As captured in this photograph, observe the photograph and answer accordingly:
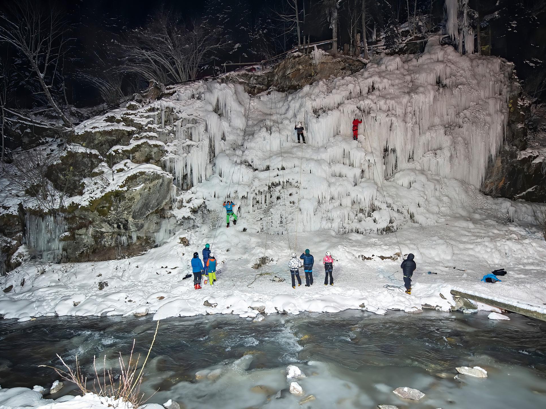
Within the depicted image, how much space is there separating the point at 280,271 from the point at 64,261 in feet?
33.1

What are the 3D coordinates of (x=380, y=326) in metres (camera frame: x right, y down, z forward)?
(3.01, 3.42, 8.31)

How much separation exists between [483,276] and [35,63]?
23.6m

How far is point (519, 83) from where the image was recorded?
17660mm

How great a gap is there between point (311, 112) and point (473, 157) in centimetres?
939

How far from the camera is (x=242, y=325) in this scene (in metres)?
8.88

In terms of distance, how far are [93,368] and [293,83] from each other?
19135 millimetres

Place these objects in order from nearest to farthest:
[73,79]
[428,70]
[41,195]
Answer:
[41,195], [428,70], [73,79]

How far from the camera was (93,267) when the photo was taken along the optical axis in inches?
545

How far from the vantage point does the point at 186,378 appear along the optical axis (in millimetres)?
6324

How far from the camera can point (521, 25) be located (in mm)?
20454

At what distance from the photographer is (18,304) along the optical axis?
11.4m

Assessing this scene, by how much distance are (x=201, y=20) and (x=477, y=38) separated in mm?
27055

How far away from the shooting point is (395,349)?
7032 mm

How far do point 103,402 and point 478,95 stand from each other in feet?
67.8

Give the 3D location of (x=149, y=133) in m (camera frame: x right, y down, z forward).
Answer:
(-6.77, -3.94, 16.83)

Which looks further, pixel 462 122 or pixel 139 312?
pixel 462 122

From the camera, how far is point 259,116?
64.5 feet

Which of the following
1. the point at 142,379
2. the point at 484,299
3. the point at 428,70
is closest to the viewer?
the point at 142,379

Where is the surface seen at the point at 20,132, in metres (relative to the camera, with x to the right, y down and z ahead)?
(-16.36, -4.65, 20.09)

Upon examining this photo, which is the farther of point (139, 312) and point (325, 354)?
point (139, 312)

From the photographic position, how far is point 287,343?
24.7ft

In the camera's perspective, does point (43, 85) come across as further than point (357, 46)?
No
